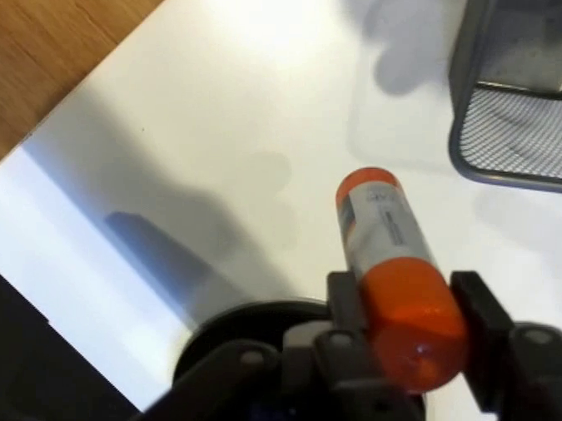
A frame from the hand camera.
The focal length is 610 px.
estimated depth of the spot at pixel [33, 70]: 1150 mm
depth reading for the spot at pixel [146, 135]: 385 mm
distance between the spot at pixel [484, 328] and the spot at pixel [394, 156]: 249 mm
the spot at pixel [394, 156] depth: 379 mm
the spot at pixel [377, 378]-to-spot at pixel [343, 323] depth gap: 25 mm
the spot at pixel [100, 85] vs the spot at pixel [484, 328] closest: the spot at pixel [484, 328]
